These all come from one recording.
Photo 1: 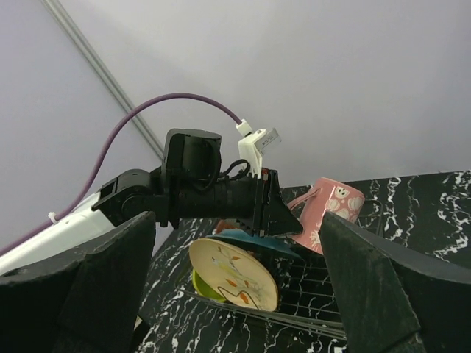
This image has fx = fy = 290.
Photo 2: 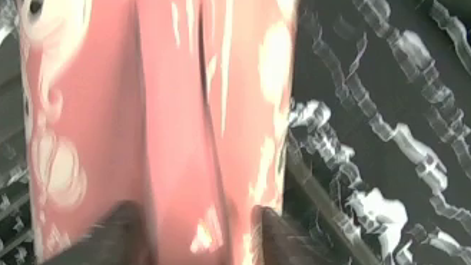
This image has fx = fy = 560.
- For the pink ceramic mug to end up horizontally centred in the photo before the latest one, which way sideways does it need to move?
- Left.
